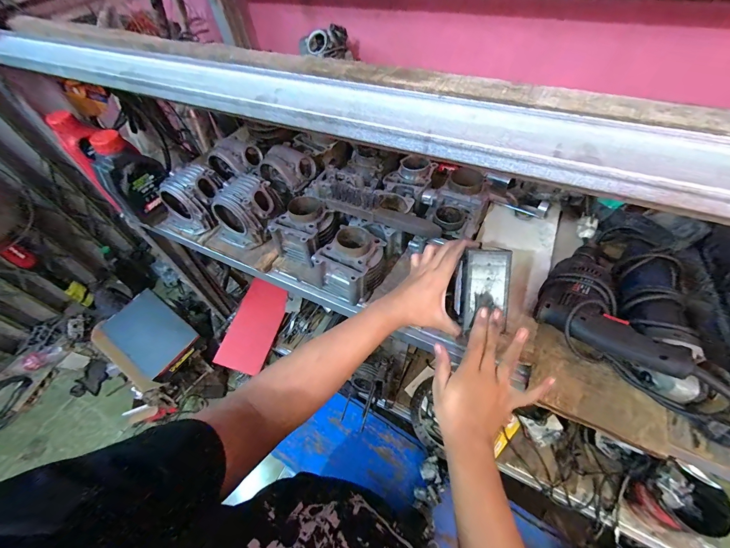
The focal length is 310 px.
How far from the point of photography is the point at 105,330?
132.7 centimetres

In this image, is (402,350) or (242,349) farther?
(242,349)

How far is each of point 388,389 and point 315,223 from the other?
1.795 feet

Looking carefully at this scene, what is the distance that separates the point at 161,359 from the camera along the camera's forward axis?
1.564 meters

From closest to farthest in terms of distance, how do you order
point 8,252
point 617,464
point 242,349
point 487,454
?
point 487,454
point 617,464
point 242,349
point 8,252

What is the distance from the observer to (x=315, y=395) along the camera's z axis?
41.8 centimetres

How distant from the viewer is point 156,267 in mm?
1869

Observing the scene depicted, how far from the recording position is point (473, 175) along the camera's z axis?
62.9cm

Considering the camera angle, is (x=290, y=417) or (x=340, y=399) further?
(x=340, y=399)

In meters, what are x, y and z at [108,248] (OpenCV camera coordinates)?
(-1.527, -0.150, 1.843)

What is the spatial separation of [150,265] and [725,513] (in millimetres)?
2468

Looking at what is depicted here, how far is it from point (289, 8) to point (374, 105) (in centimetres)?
85.3

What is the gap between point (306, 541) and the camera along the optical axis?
0.275 m

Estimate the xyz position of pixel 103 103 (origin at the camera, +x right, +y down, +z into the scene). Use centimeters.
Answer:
(-55.2, -35.9, 65.5)

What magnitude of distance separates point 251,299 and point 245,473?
893 millimetres

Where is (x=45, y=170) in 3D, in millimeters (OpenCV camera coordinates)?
(-1530, -496, 1487)

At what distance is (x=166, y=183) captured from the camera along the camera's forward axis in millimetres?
668

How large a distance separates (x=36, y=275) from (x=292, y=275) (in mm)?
1864

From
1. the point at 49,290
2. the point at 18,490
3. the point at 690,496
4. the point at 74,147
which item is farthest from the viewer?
the point at 49,290

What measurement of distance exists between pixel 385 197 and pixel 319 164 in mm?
223

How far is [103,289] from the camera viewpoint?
177.6 centimetres

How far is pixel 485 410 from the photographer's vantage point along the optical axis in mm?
392

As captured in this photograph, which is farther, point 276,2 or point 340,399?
point 340,399
